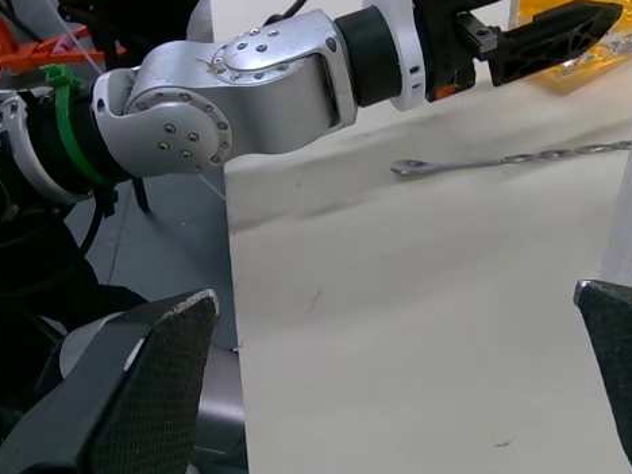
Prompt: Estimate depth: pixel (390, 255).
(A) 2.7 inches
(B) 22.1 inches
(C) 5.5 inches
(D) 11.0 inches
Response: D

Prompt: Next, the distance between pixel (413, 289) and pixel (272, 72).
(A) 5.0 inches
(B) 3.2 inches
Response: A

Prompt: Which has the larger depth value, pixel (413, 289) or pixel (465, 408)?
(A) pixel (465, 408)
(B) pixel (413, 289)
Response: B

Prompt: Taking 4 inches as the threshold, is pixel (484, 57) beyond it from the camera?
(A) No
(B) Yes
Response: B

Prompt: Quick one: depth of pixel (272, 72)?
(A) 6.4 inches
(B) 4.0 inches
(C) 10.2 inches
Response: C

